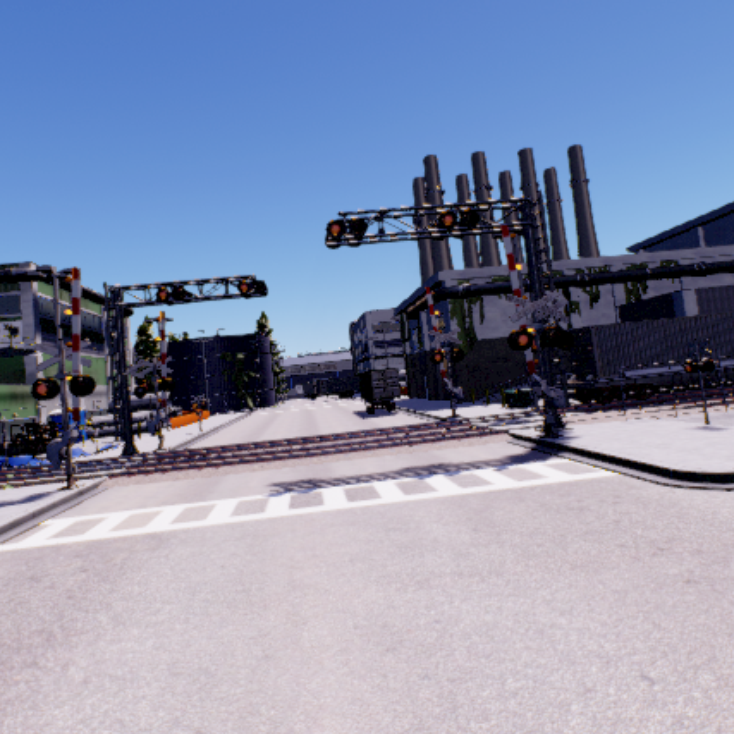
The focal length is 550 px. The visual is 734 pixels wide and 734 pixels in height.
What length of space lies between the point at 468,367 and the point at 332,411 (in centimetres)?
1762

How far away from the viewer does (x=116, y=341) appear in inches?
1124

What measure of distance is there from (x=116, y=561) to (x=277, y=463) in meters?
10.6

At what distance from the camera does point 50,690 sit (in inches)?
226

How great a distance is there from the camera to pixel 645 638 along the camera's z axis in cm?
574

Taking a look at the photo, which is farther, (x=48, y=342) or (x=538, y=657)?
(x=48, y=342)

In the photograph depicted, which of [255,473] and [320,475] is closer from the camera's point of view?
[320,475]

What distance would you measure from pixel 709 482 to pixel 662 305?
108ft

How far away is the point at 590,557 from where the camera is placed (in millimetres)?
8147

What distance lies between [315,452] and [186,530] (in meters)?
9.38

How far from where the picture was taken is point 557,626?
20.2 feet

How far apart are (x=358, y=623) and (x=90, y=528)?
30.6ft

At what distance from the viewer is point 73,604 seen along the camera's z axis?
820 cm

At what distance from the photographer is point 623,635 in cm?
585

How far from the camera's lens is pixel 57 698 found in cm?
557

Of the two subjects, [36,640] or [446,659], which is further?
[36,640]

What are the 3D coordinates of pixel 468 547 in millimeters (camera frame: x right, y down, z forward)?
(1628, 2919, 9121)

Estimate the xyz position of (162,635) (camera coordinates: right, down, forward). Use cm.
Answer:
(-254, 331, 685)

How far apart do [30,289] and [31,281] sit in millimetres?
962

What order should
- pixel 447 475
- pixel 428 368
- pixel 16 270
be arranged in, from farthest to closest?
pixel 428 368
pixel 16 270
pixel 447 475

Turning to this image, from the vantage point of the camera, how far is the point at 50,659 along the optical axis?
21.2ft

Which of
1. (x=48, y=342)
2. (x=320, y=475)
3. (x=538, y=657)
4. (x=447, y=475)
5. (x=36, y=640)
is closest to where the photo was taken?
(x=538, y=657)

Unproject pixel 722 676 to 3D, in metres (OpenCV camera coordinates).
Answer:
(3.07, 2.67, 4.99)
